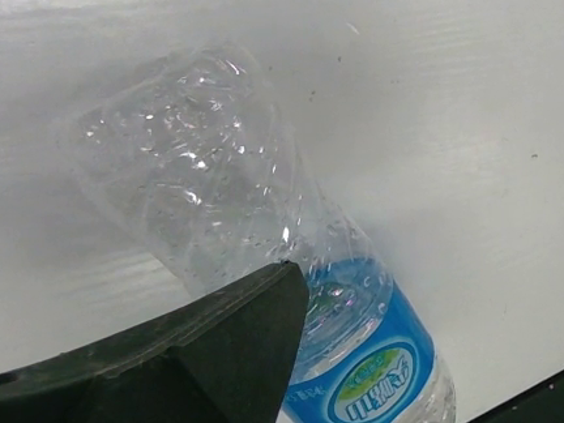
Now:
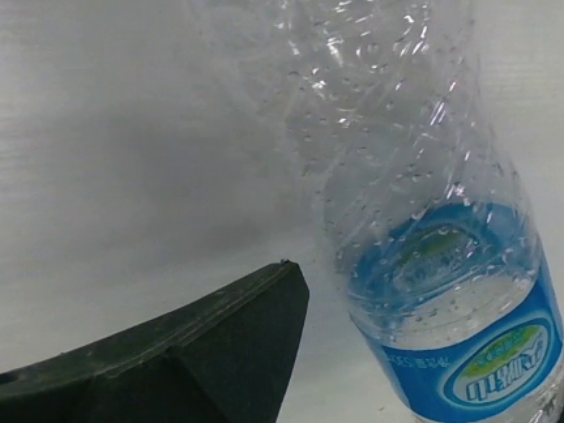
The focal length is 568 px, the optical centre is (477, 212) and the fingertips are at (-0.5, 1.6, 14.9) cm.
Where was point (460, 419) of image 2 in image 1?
out of view
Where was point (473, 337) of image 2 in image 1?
[338, 365]
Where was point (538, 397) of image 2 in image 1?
[418, 410]
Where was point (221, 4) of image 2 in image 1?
[82, 148]
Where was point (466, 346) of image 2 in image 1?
[334, 373]
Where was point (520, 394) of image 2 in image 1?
[398, 410]
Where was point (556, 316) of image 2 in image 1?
[422, 338]
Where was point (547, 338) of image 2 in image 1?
[412, 359]
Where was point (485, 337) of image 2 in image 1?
[349, 364]
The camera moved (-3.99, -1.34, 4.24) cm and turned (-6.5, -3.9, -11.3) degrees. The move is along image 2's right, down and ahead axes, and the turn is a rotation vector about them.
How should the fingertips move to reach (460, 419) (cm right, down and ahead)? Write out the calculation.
In image 1: out of view, so can't triangulate
Estimated depth ≈ 17.5 cm
Right of the camera = (x − centre x) × depth / focal length = (460 − 477) × 17.5 / 568 = -0.5 cm
Down from the camera = (y − centre y) × depth / focal length = (419 − 212) × 17.5 / 568 = 6.4 cm
Offset = (right, down, depth) − fingertips = (-0.5, 6.4, 17.5) − (-0.5, 1.6, 14.9) = (0.0, 4.8, 2.6) cm
Is that point where the fingertips would close? no
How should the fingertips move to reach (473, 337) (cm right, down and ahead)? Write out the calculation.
In image 1: (338, 365)
Lens distortion: small
Without the rotation = (338, 365) rotated by (6.5, 3.9, 11.3) degrees = (361, 271)
Shift in x = 361 − 473 = -112 px
Pixels from centre = 361 − 477 = -116 px
Depth = (focal length × move right − pixels from centre × move ahead) / shift = (568 × (-3.99) − (-116) × 4.24) / (-112) = (-2266.32 − (-491.84)) / (-112) = -1774.48 / (-112) = 15.8 cm
Right of the camera = (x − centre x) × depth / focal length = (473 − 477) × 15.8 / 568 = -0.1 cm
Down from the camera = (y − centre y) × depth / focal length = (337 − 212) × 15.8 / 568 = 3.5 cm
Offset = (right, down, depth) − fingertips = (-0.1, 3.5, 15.8) − (-0.5, 1.6, 14.9) = (0.4, 1.9, 0.9) cm
Is that point where the fingertips would close? no
